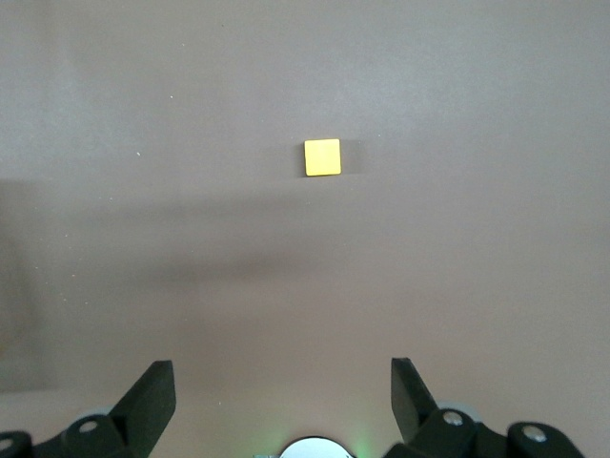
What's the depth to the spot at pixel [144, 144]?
Its depth is about 57.6 cm.

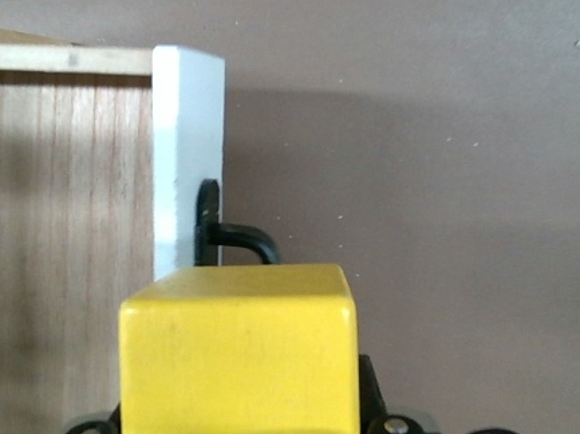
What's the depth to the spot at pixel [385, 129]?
Its depth is about 35.4 cm.

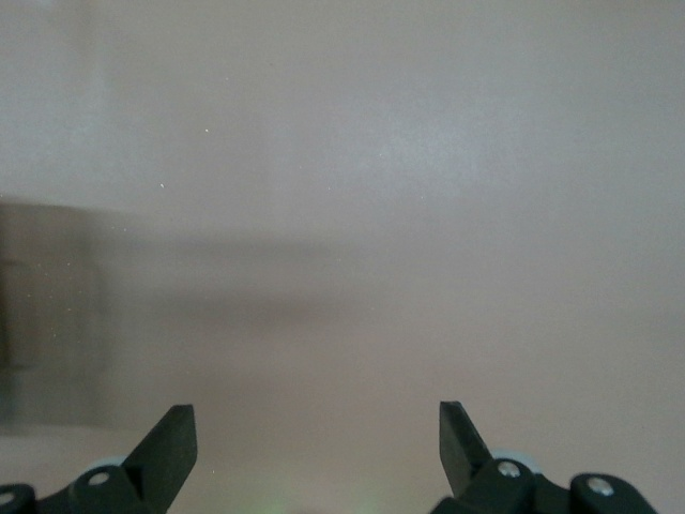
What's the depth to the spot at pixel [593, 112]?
Its depth is about 56.9 cm.

